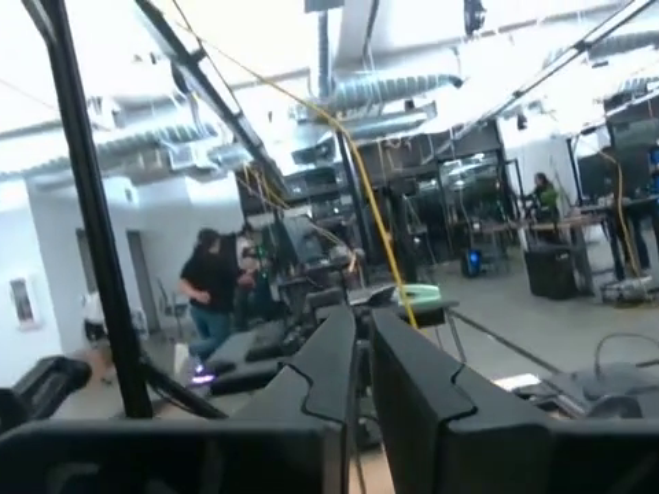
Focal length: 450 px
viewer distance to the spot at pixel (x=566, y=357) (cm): 318.6
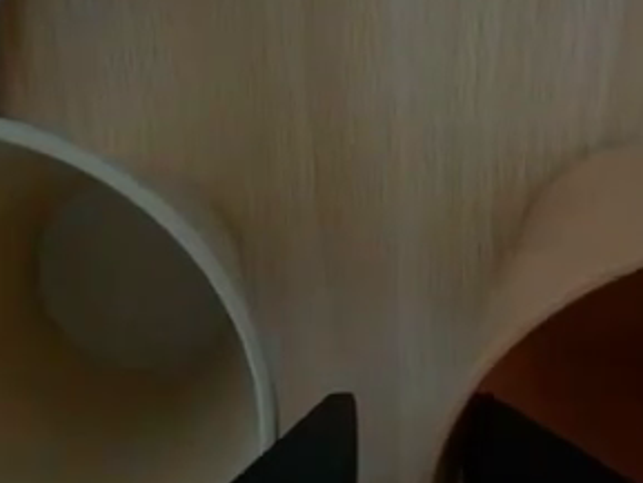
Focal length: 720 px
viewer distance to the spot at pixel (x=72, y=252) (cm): 19.7
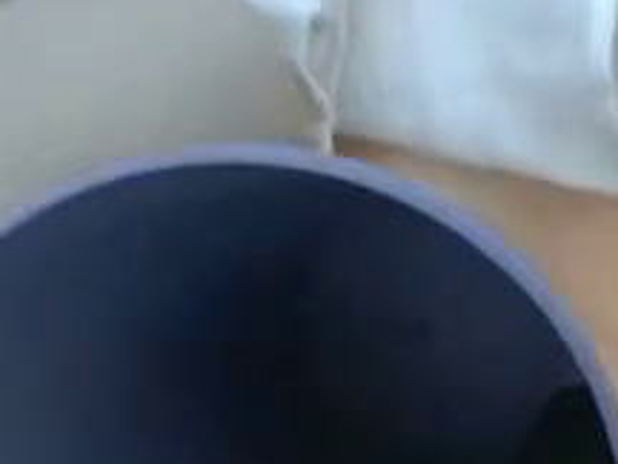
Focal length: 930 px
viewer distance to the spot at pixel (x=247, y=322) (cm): 15.7
